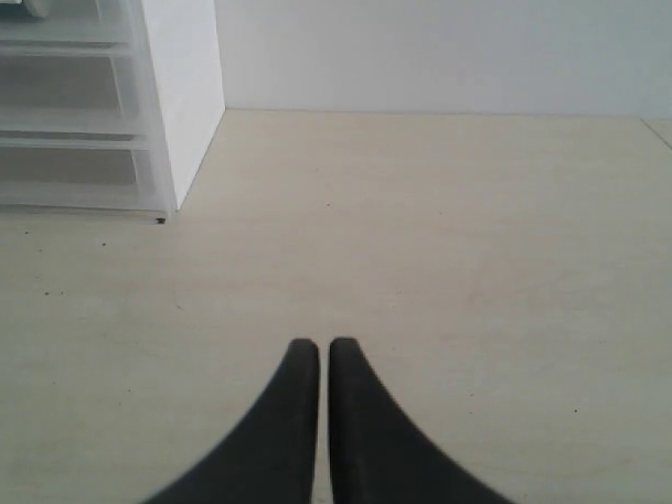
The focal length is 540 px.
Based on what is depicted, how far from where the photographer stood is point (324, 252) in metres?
0.439

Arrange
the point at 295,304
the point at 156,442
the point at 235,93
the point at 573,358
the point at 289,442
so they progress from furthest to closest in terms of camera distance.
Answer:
the point at 235,93 → the point at 295,304 → the point at 573,358 → the point at 156,442 → the point at 289,442

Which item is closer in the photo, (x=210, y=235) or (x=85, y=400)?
(x=85, y=400)

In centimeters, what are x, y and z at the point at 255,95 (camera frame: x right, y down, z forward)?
(-9.7, -18.9, 65.0)

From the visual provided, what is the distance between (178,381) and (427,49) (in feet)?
1.506

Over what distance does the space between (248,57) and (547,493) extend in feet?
1.729

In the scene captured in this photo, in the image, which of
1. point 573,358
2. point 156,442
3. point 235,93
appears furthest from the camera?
point 235,93

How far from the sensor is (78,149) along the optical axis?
1.441 ft

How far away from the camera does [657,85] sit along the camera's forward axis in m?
0.630

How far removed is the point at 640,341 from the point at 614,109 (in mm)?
386

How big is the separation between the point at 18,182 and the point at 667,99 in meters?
0.693

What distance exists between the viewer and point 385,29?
598 mm

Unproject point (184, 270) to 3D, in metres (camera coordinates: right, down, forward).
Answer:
(-0.116, 0.014, 0.417)

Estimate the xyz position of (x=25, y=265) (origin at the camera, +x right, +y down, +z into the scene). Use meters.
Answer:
(-0.238, 0.010, 0.420)

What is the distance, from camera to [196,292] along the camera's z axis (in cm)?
39.7

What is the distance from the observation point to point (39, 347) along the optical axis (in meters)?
0.354

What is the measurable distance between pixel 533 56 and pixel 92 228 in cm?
49.8

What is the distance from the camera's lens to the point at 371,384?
0.313 feet

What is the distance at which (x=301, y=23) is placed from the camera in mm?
597

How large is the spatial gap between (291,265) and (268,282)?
0.027 metres

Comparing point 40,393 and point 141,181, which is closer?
point 40,393

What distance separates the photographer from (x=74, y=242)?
0.444 meters

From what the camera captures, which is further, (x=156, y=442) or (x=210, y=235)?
(x=210, y=235)
